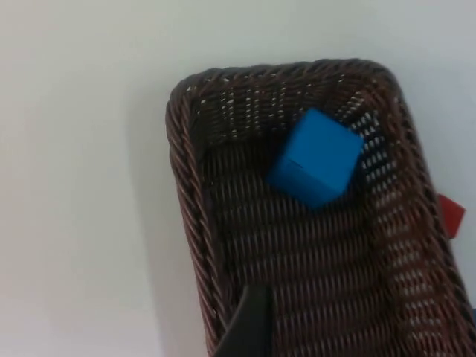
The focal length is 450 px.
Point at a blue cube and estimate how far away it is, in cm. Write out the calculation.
Location: (316, 156)
Opposite edges: (297, 198), (340, 124)
Span in the image = sqrt((340 - 297)^2 + (198 - 124)^2) = 86 px
Real span ≈ 6.9 cm
Distance = focal length * real span / span in the image = 450 * 6.9 / 86 = 36.1 cm
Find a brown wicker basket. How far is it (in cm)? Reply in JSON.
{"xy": [187, 179], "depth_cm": 30.4}
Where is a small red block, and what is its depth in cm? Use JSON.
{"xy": [451, 214], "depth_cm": 39.8}
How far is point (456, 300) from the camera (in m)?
0.337
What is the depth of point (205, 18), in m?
0.417
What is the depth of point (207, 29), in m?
0.415
